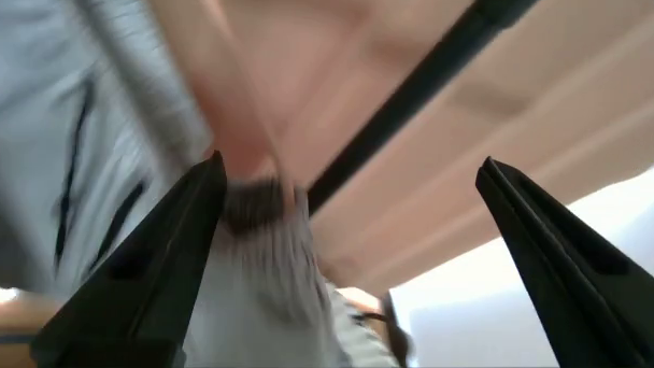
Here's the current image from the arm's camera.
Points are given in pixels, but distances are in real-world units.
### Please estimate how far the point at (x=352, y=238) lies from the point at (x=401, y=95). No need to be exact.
78cm

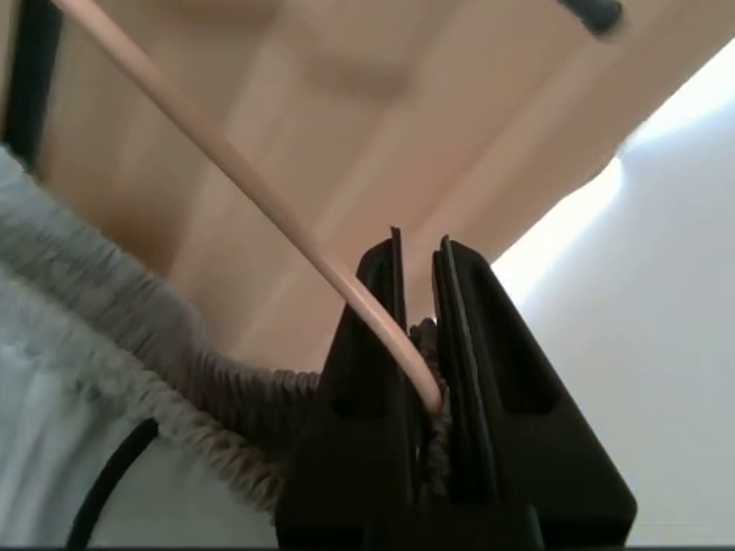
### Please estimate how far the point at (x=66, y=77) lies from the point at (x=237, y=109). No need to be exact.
16cm

